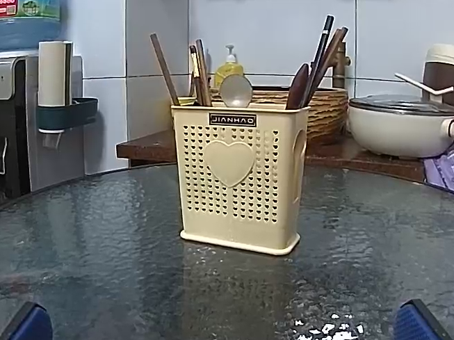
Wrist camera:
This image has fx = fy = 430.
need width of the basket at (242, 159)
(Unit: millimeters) 137
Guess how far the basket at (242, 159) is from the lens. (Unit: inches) 17.6
